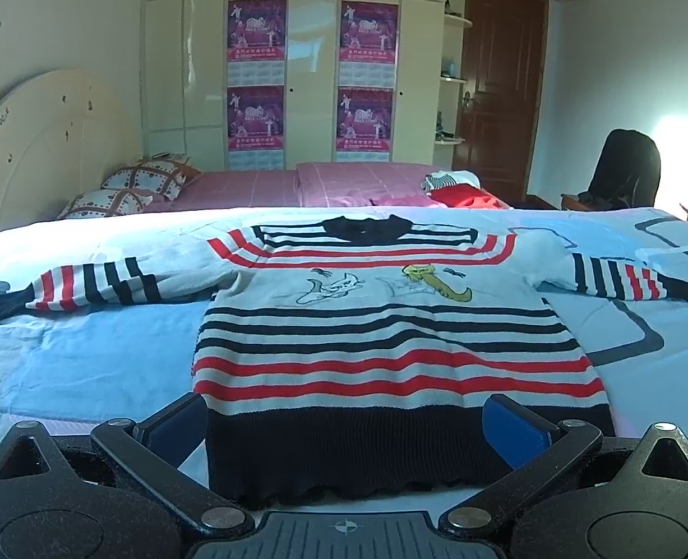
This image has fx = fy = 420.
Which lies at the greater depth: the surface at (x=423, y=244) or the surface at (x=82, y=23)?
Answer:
The surface at (x=82, y=23).
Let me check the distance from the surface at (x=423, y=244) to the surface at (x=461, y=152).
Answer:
10.4 ft.
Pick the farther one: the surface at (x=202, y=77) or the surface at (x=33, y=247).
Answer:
The surface at (x=202, y=77).
